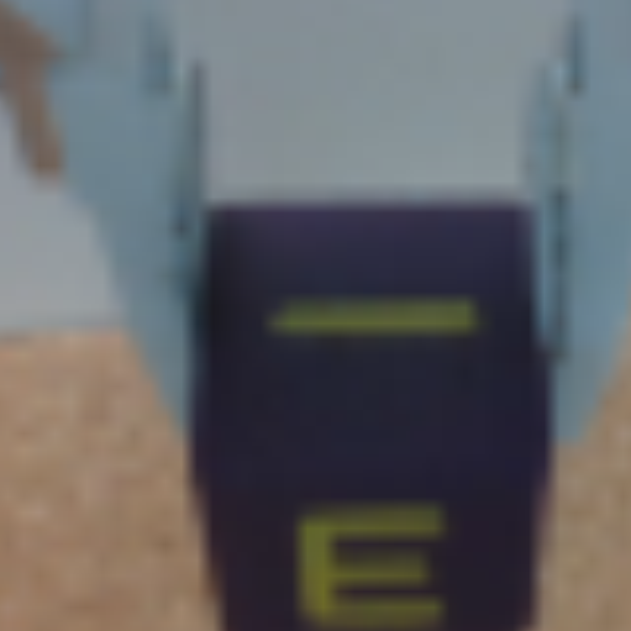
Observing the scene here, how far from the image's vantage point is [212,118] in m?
0.508

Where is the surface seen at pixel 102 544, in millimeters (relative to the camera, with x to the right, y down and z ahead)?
(-61, 66, 479)

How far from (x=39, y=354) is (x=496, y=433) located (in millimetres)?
384

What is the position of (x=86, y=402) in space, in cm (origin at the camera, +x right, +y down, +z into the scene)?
(-7.1, 2.7, 52.1)

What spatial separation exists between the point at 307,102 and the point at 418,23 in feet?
0.136

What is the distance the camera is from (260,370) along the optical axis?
172 mm

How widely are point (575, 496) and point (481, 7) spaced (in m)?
0.152

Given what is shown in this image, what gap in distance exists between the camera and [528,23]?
51.2cm

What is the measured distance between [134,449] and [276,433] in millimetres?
344

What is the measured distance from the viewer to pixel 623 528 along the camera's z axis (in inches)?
19.25

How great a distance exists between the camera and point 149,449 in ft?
1.664

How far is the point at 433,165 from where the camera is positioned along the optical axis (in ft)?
1.760

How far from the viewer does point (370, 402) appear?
169 mm

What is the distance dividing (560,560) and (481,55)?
15.8 centimetres

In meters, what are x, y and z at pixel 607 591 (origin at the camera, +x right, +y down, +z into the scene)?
(0.084, 0.079, 0.471)

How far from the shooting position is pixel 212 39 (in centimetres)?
49.3

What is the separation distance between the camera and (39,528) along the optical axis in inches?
18.98
